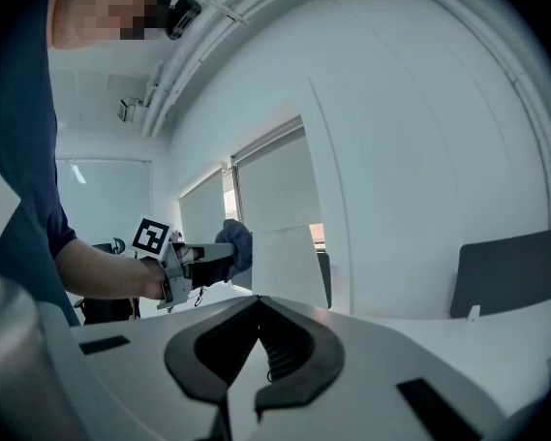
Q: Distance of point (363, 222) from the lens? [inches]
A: 20.4 inches
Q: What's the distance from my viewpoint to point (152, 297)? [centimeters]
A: 18.8 centimeters
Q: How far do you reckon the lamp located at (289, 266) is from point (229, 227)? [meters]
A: 0.147 meters
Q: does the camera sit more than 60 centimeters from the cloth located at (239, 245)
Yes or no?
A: No
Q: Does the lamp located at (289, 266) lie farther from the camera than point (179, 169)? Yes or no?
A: No
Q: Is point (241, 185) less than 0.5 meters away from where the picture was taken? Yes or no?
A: No
